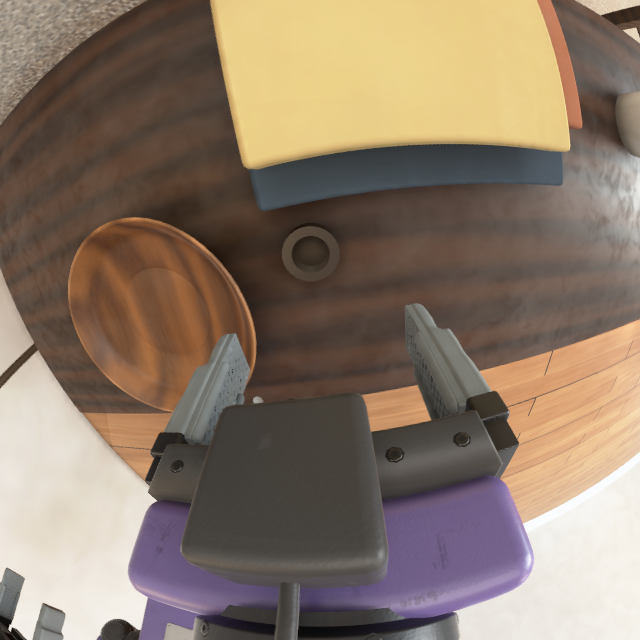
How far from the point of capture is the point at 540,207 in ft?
0.70

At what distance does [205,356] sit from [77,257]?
174 millimetres

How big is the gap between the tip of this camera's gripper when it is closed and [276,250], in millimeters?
120

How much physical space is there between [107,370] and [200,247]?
8.29 inches

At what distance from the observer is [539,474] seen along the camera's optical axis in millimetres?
1391

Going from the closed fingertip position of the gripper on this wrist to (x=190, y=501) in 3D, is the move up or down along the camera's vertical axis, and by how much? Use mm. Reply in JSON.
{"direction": "down", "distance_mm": 36}

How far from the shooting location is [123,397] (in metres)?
0.34

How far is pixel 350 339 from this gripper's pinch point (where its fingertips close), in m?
0.14

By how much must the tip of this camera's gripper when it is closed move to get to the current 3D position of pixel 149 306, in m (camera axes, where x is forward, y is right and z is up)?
(0.104, -0.183, 0.026)

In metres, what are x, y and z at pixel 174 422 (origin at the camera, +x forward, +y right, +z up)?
(0.097, -0.058, -0.041)

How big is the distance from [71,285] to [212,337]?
0.552 ft

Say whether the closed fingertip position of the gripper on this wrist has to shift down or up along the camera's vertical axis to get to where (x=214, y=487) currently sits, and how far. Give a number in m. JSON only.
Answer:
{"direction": "down", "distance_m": 0.016}

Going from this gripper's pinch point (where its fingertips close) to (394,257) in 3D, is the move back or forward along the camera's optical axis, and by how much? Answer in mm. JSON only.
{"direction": "forward", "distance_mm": 89}

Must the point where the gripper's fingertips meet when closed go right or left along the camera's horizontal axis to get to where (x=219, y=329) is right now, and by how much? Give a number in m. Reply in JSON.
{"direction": "left", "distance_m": 0.103}

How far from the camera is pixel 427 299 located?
0.879 feet

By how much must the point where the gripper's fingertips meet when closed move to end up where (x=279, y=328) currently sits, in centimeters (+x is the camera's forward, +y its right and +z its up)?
(12.6, -4.2, 0.3)

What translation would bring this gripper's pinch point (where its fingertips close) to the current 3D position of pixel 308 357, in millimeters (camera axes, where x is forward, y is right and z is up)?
(144, -14, -29)

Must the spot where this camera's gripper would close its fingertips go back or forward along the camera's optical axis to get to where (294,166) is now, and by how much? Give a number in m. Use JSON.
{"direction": "forward", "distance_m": 0.020}

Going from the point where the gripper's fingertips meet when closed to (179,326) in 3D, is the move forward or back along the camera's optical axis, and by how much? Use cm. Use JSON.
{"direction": "forward", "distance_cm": 11.6}

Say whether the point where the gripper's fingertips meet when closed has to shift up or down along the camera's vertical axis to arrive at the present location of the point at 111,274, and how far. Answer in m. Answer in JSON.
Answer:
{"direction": "up", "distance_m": 0.059}
